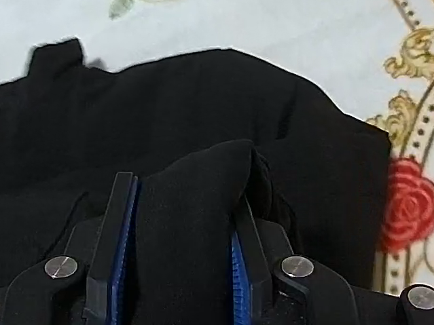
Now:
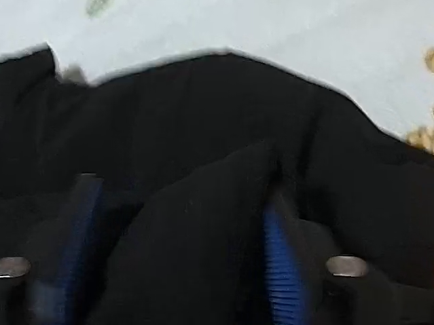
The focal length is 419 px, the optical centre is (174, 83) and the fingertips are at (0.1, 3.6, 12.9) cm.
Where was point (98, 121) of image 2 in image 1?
[126, 96]
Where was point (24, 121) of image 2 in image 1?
[61, 96]
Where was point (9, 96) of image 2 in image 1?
[48, 73]
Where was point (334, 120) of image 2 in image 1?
[308, 104]
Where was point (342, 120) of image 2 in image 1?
[315, 101]
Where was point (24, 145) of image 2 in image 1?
[60, 115]
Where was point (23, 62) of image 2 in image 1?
[58, 48]
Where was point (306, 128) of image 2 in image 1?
[286, 108]
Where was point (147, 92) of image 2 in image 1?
[167, 76]
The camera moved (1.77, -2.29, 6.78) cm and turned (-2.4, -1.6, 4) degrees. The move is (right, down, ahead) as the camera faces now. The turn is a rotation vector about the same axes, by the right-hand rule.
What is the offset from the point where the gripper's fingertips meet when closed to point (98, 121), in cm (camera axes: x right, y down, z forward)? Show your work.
Same point in image 1: (126, 96)
Lens distortion: small
Without the rotation = (126, 96) rotated by (2.4, 1.6, -4) degrees = (138, 81)
Shift in x = 138 - 98 = 40 px
Pixels from centre = 138 - 174 = -36 px
Depth = (focal length · move right - pixels from centre · move ahead) / shift = (419 · 1.77 - (-36) · 6.78) / 40 = (741.63 - (-244.08)) / 40 = 985.71 / 40 = 24.6 cm
Right of the camera = (x - centre x) · depth / focal length = (98 - 174) · 24.6 / 419 = -4.5 cm
Down from the camera = (y - centre y) · depth / focal length = (121 - 83) · 24.6 / 419 = 2.2 cm
Offset = (right, down, depth) - fingertips = (-4.5, 2.2, 24.6) - (0.1, 3.6, 12.9) = (-4.6, -1.4, 11.7) cm
Between the fingers? no
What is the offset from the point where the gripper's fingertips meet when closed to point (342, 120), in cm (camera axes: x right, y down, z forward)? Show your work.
Same point in image 1: (315, 101)
Lens distortion: large, but it mostly cancels out here
Without the rotation = (315, 101) rotated by (2.4, 1.6, -4) degrees = (328, 73)
Shift in y = 73 - 120 = -47 px
Pixels from centre = 73 - 83 = -10 px
Depth = (focal length · move down - pixels from centre · move ahead) / shift = (419 · (-2.29) - (-10) · 6.78) / (-47) = (-959.51 - (-67.8)) / (-47) = -891.71 / (-47) = 19.0 cm
Right of the camera ≈ 8.1 cm
Down from the camera ≈ 1.8 cm
Offset = (right, down, depth) - fingertips = (8.1, 1.8, 19.0) - (0.1, 3.6, 12.9) = (8.0, -1.8, 6.1) cm
Between the fingers? no
